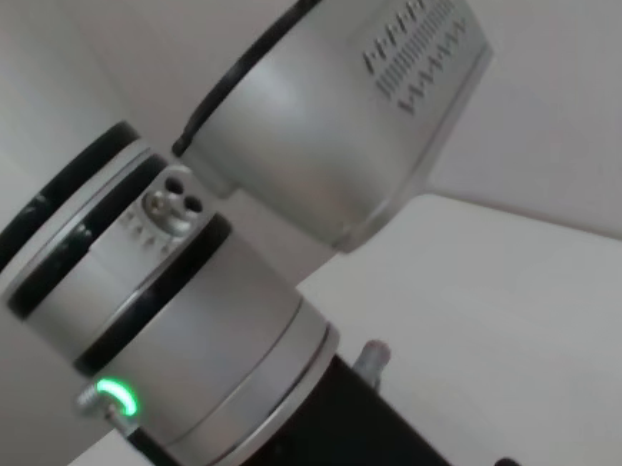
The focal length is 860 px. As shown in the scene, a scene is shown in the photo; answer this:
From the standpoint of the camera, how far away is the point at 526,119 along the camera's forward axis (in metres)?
0.652

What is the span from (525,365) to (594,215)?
0.137 metres

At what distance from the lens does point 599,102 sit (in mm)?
576

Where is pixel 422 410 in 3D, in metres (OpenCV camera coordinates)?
(0.079, 0.126, 0.612)

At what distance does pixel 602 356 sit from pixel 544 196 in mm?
169

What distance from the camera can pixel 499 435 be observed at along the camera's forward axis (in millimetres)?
554

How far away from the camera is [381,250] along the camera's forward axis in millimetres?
844

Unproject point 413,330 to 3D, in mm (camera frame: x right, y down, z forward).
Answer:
(83, 79, 700)

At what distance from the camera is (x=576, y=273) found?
0.656 m

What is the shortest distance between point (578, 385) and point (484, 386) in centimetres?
6.7

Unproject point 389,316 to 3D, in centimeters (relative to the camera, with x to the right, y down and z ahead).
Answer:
(6.7, 7.1, 73.7)

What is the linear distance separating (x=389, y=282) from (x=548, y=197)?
163 mm

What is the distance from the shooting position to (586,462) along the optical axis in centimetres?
50.3

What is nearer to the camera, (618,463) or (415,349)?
(618,463)

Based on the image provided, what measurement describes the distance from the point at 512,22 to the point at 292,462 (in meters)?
0.410

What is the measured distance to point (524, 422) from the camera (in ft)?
1.817

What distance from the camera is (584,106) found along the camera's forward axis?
0.590m

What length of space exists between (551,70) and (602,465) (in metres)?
0.261

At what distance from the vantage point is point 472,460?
54.8 centimetres
